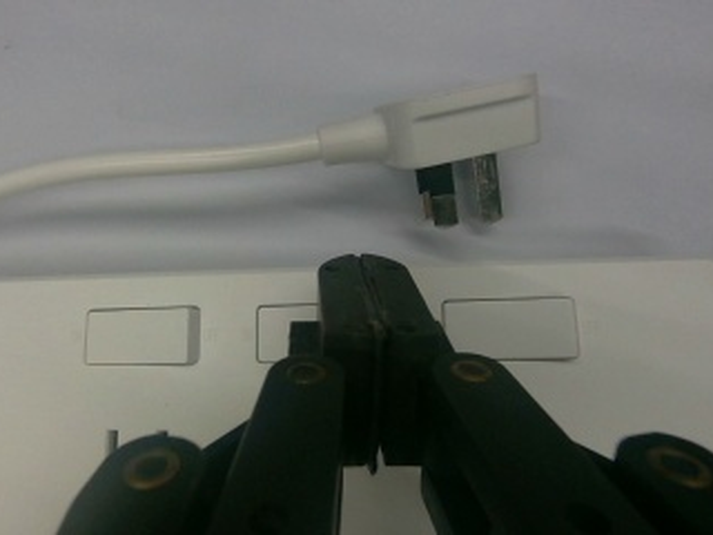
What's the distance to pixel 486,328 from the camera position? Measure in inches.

Depth: 4.5 inches.

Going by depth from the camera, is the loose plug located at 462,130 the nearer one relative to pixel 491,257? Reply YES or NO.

YES.

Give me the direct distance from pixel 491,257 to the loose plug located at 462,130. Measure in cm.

Estimated: 4.3 centimeters.

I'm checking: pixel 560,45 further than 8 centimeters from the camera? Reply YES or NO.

YES.

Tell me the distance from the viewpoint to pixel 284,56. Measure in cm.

About 15.4 centimeters.

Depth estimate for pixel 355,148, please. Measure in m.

About 0.123 meters from the camera.

